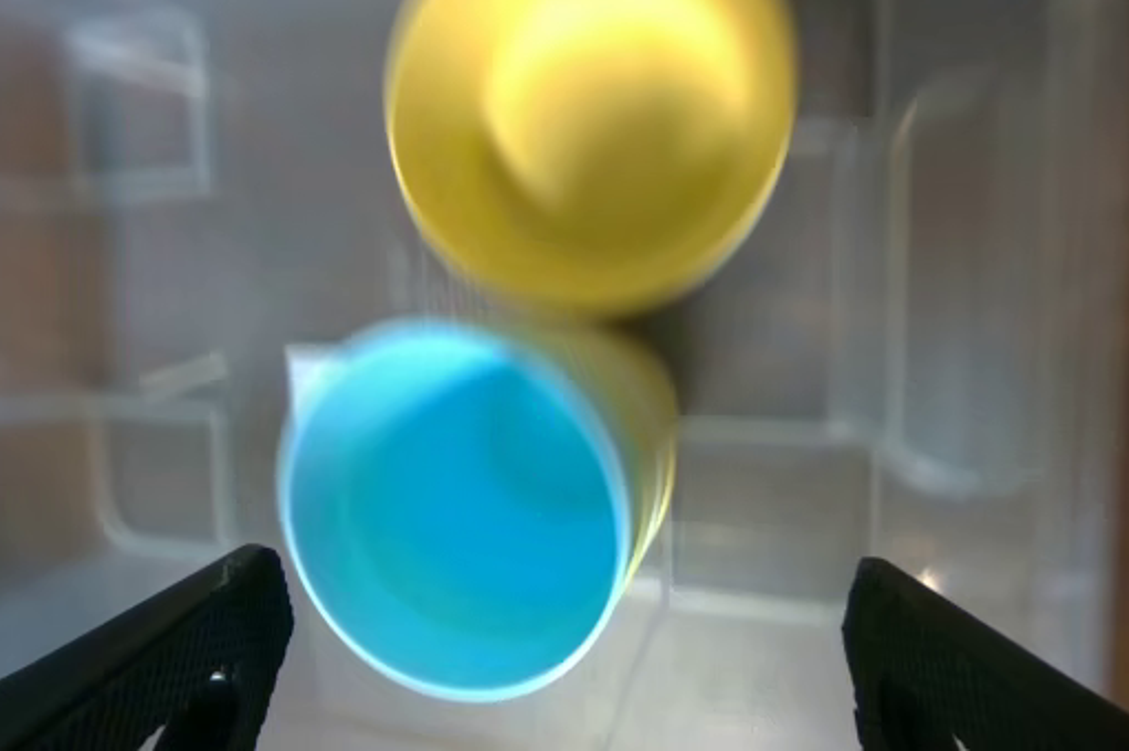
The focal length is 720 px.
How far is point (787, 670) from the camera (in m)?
0.270
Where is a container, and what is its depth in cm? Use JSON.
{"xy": [177, 235], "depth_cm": 32.9}
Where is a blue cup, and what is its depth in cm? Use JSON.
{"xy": [458, 509], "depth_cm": 20.0}
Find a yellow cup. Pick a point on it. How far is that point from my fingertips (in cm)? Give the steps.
Where the fingertips would meet: pixel (555, 613), depth ~ 9.5 cm
Yellow cup: pixel (595, 85), depth ~ 24.5 cm
Ahead = object depth - fingertip depth = 24.5 - 9.5 = 15.0 cm
Right of the fingertips ~ 1.3 cm
Down from the fingertips ~ -12.6 cm
Total distance = sqrt(ahead**2 + right**2 + down**2) = sqrt(15.0**2 + 1.3**2 + (-12.6)**2) = 19.6 cm
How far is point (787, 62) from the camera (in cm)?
18.2
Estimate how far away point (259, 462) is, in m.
0.327
